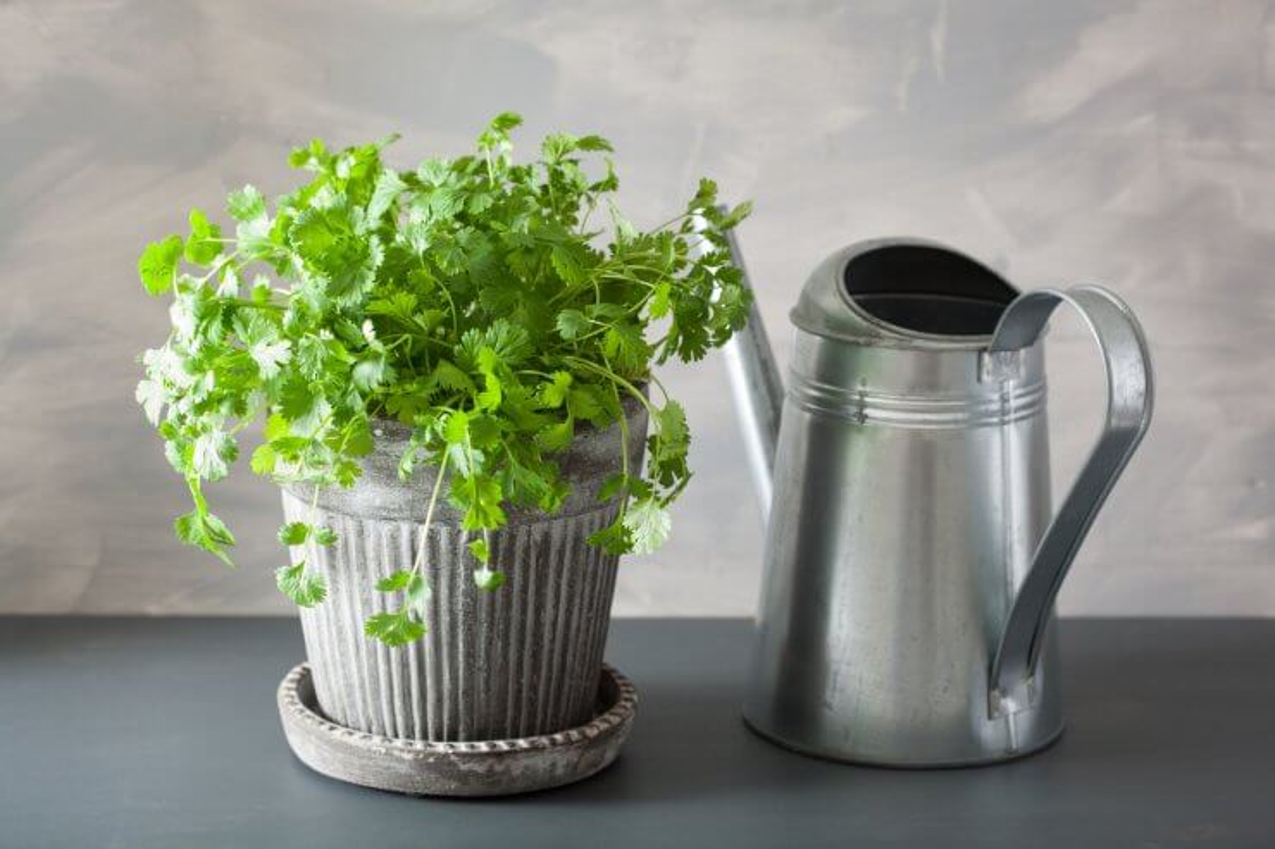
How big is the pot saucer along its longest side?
about 13.2 centimetres
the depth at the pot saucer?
about 101.3 centimetres
